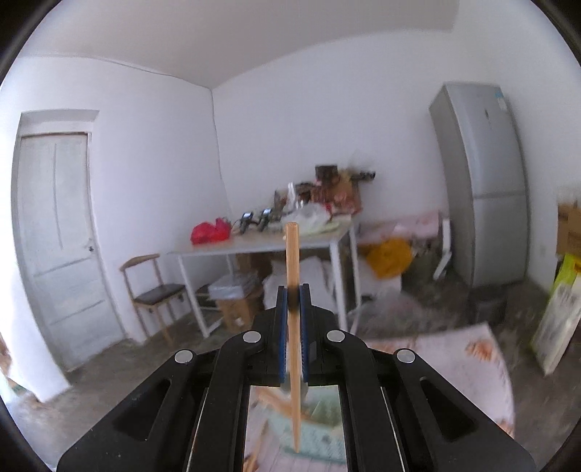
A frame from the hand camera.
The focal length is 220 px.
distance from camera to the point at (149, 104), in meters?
1.652
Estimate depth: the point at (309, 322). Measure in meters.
0.090
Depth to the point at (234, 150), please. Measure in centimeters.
249.6
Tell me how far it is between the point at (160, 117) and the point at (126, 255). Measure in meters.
1.477
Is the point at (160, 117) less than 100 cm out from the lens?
No
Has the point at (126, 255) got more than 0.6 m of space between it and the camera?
Yes
